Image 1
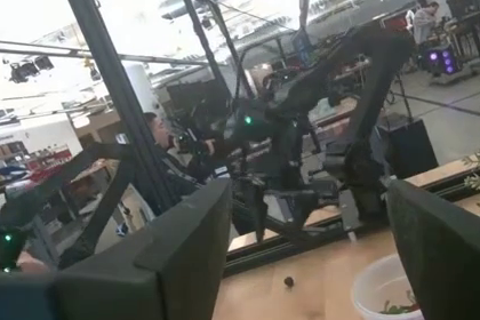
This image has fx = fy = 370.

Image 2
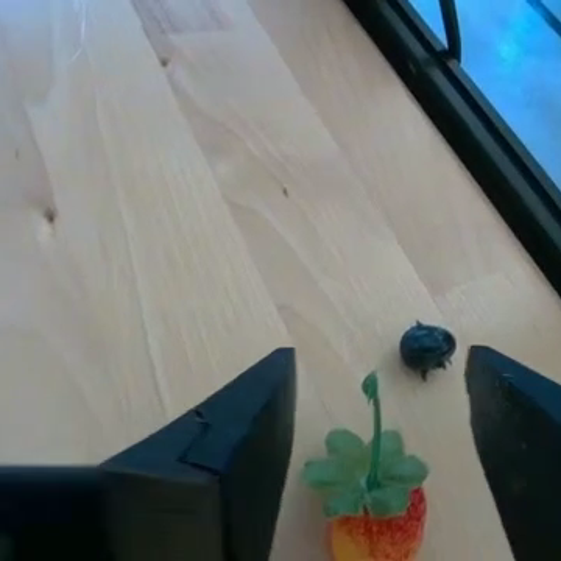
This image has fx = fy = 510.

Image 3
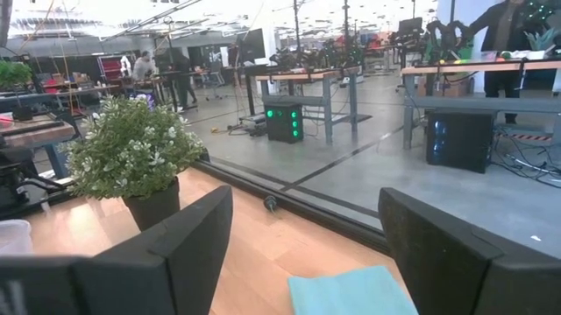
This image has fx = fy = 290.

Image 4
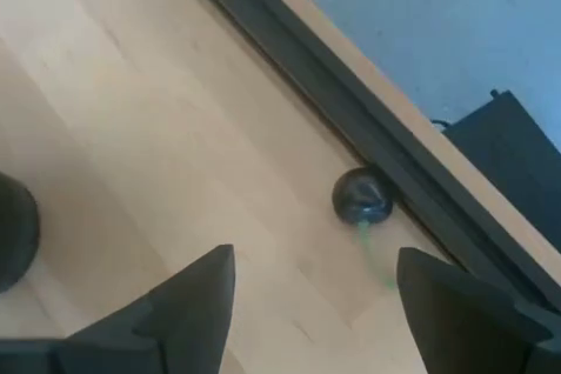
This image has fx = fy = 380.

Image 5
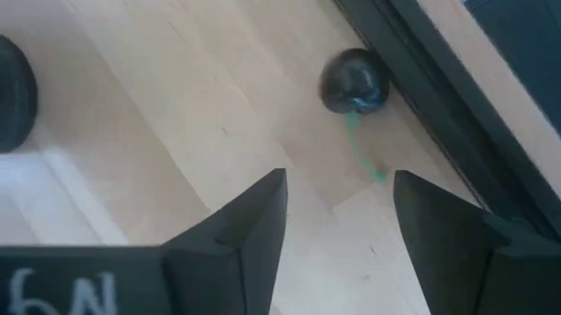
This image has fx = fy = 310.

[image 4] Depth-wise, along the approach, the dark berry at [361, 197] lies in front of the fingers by 0.054 metres.
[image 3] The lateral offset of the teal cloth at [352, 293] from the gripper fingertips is 0.064 metres right.
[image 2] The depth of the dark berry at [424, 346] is 0.139 metres.
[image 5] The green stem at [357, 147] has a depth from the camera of 0.123 metres.
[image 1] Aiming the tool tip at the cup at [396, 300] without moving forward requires 0.114 metres right and 0.245 metres down.
